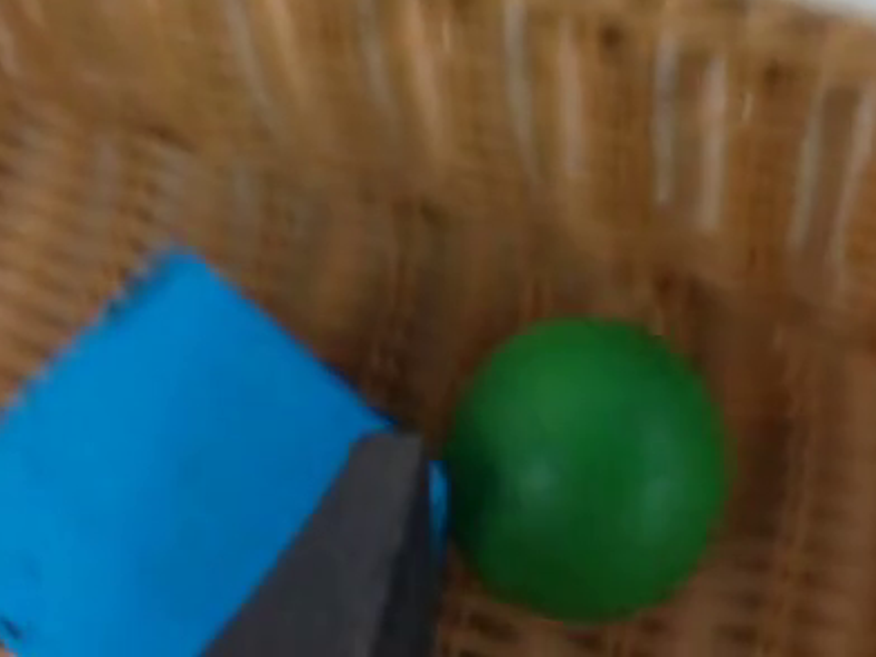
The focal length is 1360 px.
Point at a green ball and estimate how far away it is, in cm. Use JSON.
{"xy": [588, 445], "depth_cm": 19.1}
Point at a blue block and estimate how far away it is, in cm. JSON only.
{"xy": [117, 512], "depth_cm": 17.3}
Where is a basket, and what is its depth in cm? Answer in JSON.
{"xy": [77, 48], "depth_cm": 24.9}
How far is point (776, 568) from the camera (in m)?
0.23
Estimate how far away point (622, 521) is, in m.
0.19
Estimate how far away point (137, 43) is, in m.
0.24
